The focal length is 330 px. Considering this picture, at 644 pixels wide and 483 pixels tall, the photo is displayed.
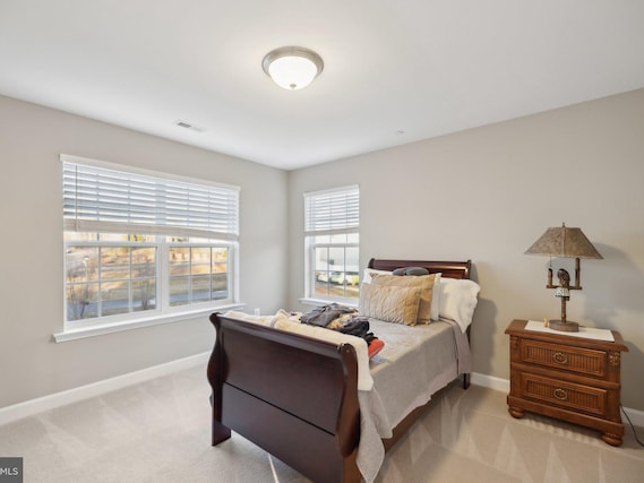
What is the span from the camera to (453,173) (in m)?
3.44

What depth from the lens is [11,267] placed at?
2.45m

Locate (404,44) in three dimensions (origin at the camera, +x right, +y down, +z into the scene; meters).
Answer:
(0.48, -1.15, 1.94)

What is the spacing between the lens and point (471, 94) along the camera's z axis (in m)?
2.59

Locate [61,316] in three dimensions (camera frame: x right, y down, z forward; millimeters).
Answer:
(-2244, 643, 2712)

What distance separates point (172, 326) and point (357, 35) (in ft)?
10.6

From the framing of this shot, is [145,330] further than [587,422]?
Yes

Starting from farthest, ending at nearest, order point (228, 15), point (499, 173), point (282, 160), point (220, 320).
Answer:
point (282, 160) → point (499, 173) → point (220, 320) → point (228, 15)

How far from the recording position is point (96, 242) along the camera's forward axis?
9.79ft

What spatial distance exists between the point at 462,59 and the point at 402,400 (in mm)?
2148

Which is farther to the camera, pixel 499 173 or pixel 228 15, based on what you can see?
pixel 499 173

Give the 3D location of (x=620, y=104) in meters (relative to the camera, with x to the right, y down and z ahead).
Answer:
(2.31, -1.06, 2.65)

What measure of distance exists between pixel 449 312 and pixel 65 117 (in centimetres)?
380

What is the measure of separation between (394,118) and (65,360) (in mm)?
3593

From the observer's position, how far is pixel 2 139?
7.93 feet

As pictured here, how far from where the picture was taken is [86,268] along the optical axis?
294 centimetres

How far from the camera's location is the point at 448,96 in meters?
2.62

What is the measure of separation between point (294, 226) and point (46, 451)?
11.5 ft

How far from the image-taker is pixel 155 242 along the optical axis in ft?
11.2

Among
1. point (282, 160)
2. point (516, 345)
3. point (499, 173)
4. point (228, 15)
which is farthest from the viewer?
point (282, 160)

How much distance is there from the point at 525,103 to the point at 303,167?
9.07ft

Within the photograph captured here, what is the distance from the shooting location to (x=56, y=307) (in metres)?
2.68

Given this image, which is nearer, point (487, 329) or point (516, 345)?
point (516, 345)
